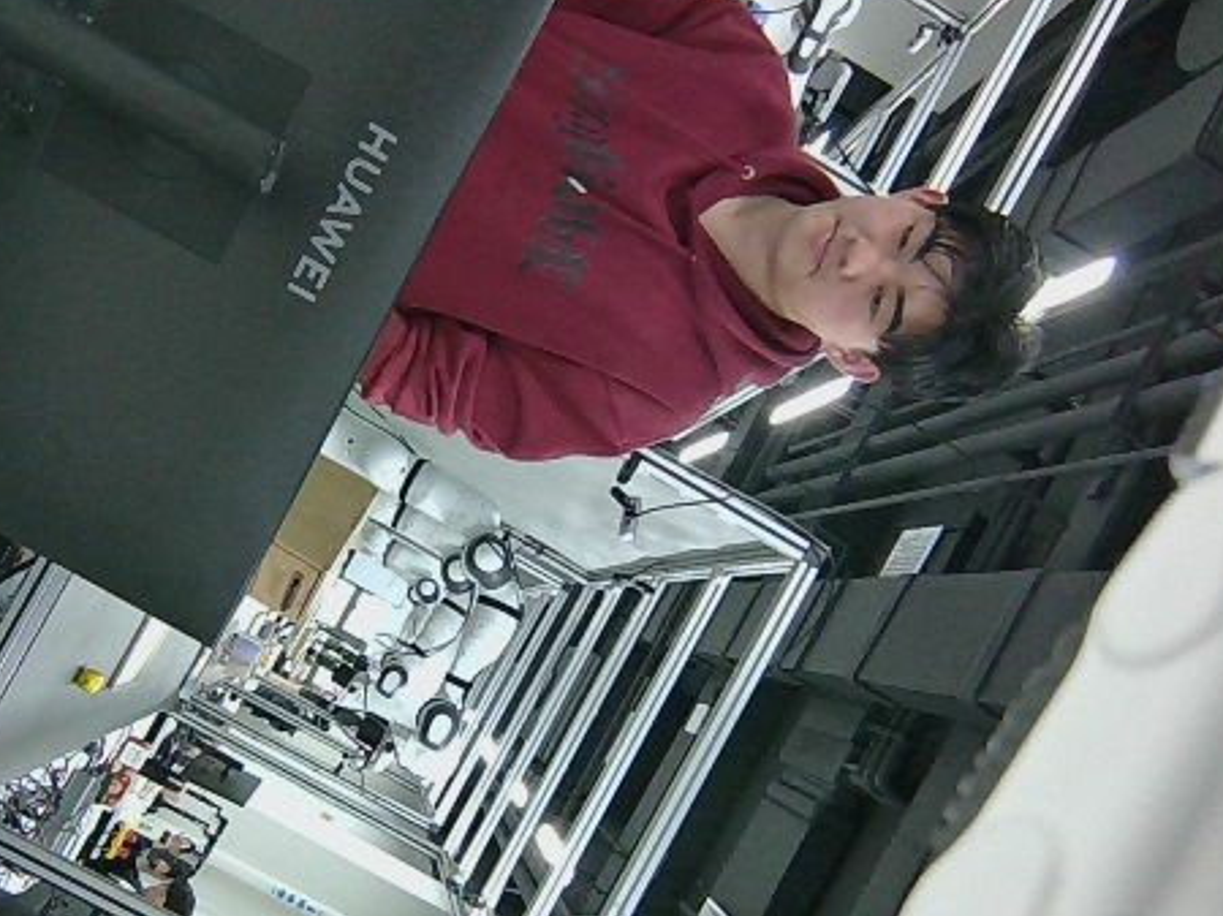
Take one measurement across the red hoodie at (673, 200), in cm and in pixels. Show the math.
True span ≈ 53.5 cm
Opposite edges: (537, 458), (762, 33)
Span in pixels = √((762 − 537)² + (458 − 33)²) = 481 px
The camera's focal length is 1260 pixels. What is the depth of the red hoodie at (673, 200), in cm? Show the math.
Distance from the camera = focal length × true span ÷ span in pixels = 1260 × 53.5 ÷ 481 = 140.1 cm
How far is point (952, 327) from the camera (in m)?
1.296
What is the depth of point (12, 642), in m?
2.174
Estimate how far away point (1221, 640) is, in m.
0.110
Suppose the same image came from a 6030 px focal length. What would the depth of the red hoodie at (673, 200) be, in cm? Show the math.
Distance from the camera = focal length × true span ÷ span in pixels = 6030 × 53.5 ÷ 481 = 670.7 cm
